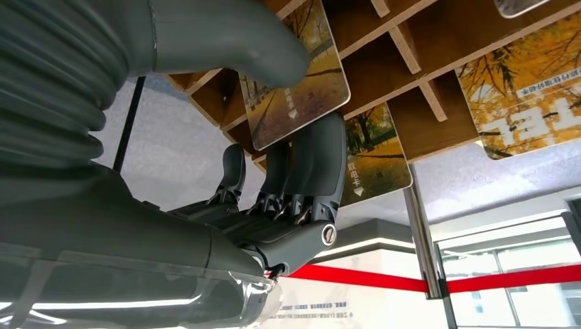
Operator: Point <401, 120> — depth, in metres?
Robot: 0.162 m
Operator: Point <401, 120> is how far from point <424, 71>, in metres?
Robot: 0.038 m
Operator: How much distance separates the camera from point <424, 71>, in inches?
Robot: 5.0 in
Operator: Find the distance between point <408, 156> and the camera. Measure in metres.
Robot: 0.154 m
